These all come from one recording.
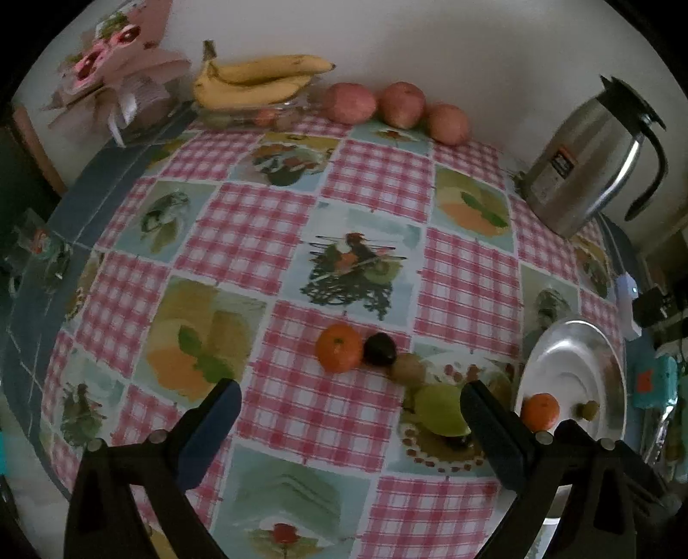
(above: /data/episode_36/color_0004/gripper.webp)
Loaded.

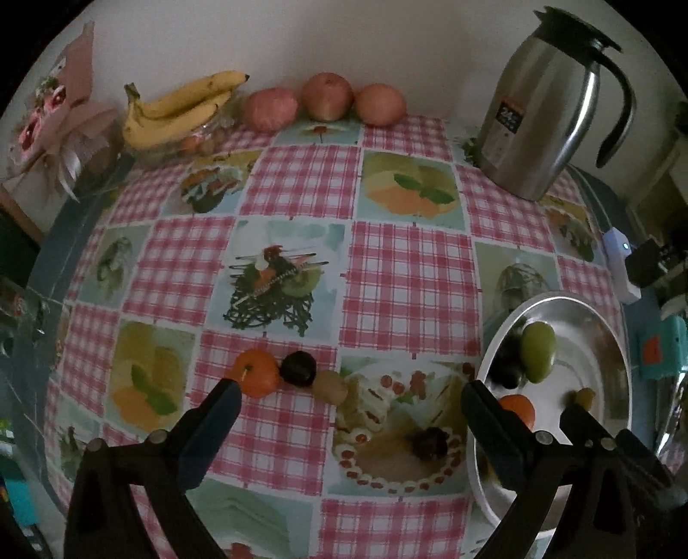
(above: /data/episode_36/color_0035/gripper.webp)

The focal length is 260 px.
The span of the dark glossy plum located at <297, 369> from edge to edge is 1.1 inches.
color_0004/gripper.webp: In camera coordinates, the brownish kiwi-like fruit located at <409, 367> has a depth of 7.7 inches.
